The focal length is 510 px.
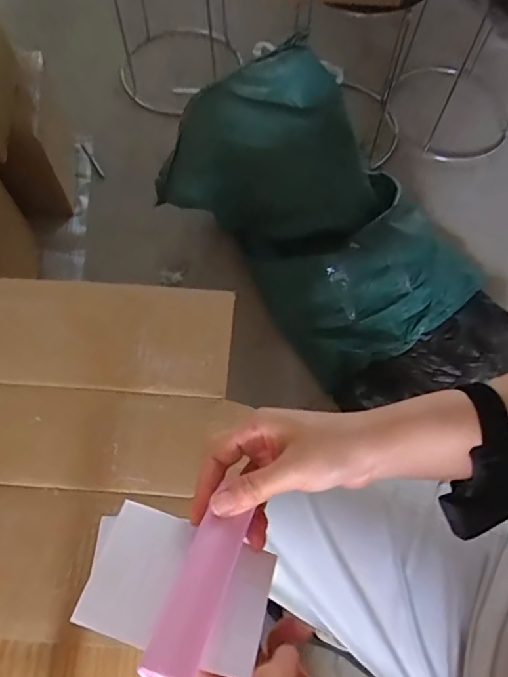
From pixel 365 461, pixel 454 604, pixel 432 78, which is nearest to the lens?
pixel 365 461

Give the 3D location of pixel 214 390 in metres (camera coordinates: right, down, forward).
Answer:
(-0.042, 0.056, 0.552)

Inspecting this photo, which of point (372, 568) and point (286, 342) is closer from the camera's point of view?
point (372, 568)

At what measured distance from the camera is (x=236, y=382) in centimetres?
102.4

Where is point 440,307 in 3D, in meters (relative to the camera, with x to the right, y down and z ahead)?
(0.397, -0.065, 1.091)

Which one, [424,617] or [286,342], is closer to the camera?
[424,617]

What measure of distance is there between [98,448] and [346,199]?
0.746 metres

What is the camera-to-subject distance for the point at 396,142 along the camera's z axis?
4.067 ft

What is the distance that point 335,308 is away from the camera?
3.519 ft

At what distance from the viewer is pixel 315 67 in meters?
1.020

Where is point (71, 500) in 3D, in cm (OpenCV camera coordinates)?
(-17.9, 15.9, 50.2)

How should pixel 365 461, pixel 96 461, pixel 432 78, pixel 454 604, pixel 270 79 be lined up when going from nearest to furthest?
pixel 365 461, pixel 454 604, pixel 96 461, pixel 270 79, pixel 432 78

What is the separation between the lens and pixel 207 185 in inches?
43.36

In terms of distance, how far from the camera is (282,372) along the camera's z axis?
1050mm

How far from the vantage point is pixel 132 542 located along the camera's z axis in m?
0.327

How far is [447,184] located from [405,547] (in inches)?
43.76

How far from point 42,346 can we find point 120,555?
0.329 meters

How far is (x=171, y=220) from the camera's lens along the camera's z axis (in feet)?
4.050

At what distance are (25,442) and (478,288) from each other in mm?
944

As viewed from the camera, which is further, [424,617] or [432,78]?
[432,78]

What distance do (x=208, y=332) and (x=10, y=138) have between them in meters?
0.739

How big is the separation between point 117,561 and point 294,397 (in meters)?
0.731

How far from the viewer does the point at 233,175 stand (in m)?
1.075
